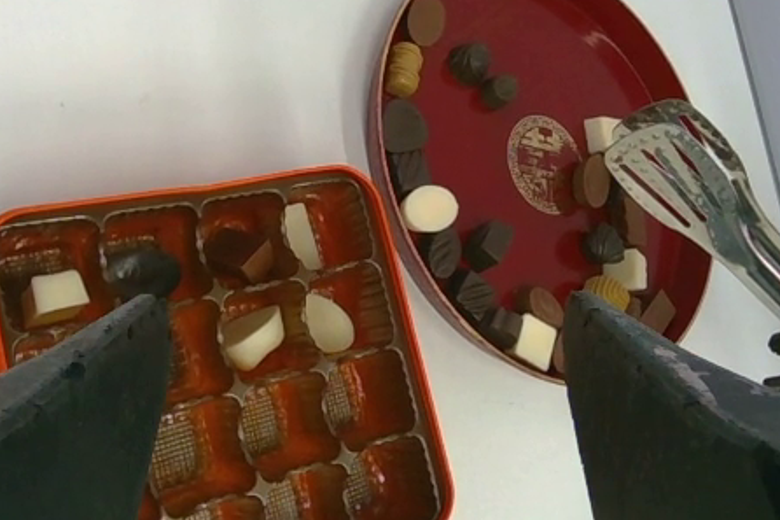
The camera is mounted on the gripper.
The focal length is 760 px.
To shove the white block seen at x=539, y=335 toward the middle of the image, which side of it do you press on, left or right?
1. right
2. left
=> 1. right
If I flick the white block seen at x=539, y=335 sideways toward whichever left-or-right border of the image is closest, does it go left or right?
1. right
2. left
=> 1. right
